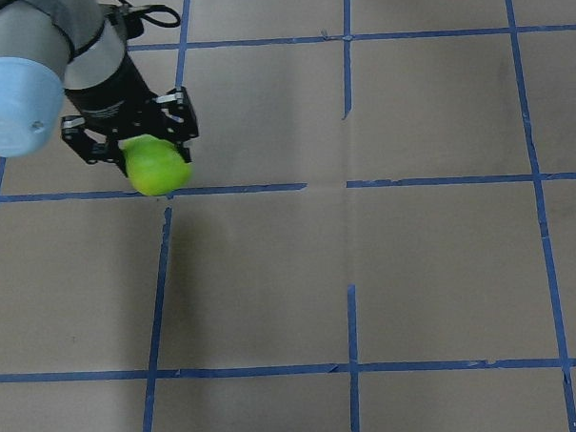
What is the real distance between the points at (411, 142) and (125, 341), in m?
0.448
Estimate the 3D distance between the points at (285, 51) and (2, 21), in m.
0.526
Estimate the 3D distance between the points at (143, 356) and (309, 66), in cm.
45.7
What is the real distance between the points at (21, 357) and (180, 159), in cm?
31.4
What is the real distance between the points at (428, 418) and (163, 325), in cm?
33.8
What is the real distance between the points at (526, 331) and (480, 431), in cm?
13.1
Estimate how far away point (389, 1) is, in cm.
100.2
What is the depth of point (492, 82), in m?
0.941
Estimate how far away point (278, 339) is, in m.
0.803
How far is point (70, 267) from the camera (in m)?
0.861
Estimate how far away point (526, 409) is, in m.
0.756
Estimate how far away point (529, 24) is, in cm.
97.9
